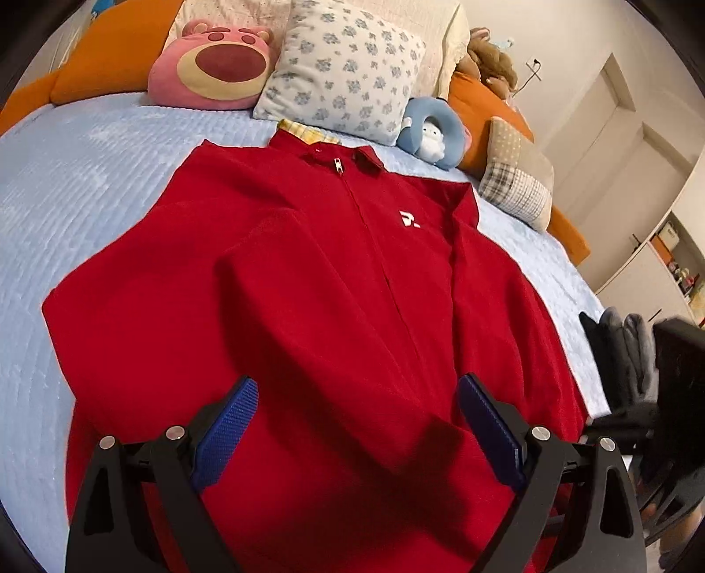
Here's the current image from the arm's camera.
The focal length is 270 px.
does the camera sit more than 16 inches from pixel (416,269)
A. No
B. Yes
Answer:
A. No
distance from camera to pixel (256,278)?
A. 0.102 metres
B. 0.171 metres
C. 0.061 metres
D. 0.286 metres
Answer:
B. 0.171 metres
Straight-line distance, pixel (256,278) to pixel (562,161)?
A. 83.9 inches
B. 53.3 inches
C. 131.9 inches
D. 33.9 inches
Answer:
A. 83.9 inches
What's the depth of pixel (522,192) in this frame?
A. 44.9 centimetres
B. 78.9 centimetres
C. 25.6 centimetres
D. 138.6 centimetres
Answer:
B. 78.9 centimetres
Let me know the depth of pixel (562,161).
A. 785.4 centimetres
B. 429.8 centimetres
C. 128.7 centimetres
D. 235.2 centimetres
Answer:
C. 128.7 centimetres
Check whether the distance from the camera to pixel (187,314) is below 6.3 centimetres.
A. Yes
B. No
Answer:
B. No
